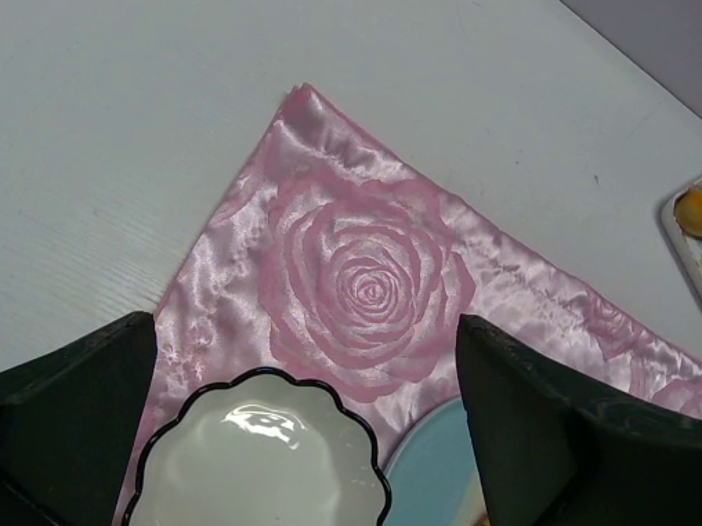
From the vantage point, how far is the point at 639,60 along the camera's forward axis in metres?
0.59

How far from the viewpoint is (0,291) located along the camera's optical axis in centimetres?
27.9

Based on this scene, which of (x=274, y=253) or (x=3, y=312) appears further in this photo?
(x=274, y=253)

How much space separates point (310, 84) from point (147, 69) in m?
0.11

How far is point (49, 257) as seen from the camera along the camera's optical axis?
29.3 cm

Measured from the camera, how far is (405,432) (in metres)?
0.36

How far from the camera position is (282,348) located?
335 mm

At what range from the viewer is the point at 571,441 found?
8.4 centimetres

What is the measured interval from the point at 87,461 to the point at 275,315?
0.773ft

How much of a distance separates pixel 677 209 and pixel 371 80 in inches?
13.21

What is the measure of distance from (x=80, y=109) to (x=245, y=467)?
0.772ft

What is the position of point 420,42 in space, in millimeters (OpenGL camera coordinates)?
(58, 186, -460)

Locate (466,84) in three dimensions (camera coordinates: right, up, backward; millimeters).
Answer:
(98, 153, -470)

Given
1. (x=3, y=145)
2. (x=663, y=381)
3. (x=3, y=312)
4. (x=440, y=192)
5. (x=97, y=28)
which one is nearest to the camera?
(x=3, y=312)

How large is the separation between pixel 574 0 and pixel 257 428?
51.6cm

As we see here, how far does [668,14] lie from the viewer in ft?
1.76

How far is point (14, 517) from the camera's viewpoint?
7.8 centimetres

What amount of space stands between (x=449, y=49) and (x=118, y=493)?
17.60 inches

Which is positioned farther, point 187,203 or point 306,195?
point 306,195

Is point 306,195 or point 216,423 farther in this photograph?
point 306,195

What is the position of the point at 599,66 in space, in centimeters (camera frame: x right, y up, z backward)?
(25.0, 19.8, -55.8)

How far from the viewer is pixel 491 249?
420mm

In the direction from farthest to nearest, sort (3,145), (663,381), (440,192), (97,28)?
(663,381) → (440,192) → (97,28) → (3,145)
